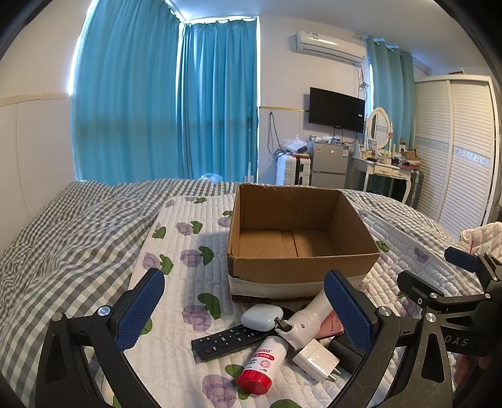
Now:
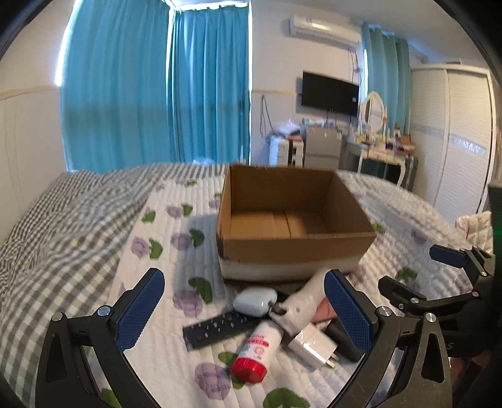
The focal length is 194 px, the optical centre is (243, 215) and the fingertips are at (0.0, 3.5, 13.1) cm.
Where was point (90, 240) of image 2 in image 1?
[102, 253]
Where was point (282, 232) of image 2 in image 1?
[289, 251]
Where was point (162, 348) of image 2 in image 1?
[172, 360]
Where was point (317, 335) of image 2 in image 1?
[321, 351]
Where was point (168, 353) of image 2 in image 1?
[177, 364]
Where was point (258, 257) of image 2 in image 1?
[266, 276]
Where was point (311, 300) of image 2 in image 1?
[315, 317]
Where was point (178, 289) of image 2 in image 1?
[187, 305]
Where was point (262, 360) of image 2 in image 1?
[268, 372]
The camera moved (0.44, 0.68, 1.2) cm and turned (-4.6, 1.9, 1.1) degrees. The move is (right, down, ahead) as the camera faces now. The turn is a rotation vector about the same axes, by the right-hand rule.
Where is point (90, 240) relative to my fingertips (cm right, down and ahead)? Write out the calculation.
Same point in image 1: (102, 253)
Lens distortion: too large to triangulate
Depth ~ 20.6 cm
Right of the camera ~ -21.4 cm
Down from the camera ~ 3.5 cm
Offset = (right, down, depth) - fingertips = (-21.4, 3.5, 20.6) - (0.0, 3.5, 13.1) = (-21.4, 0.0, 7.5) cm
Between the fingers? no
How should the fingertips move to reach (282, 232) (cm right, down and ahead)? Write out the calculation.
Same point in image 1: (289, 251)
Lens distortion: small
Corrected for the turn = (289, 251) rotated by (4.6, -1.9, -1.1) degrees = (282, 234)
Parallax in y = 234 - 232 = 2 px, too small to triangulate
Depth ~ 37.5 cm
Right of the camera = (x - centre x) * depth / focal length = (282 - 243) * 37.5 / 194 = 7.5 cm
Down from the camera = (y - centre y) * depth / focal length = (232 - 215) * 37.5 / 194 = 3.3 cm
Offset = (right, down, depth) - fingertips = (7.5, 3.3, 37.5) - (0.0, 3.5, 13.1) = (7.5, -0.2, 24.4) cm
Between the fingers? no
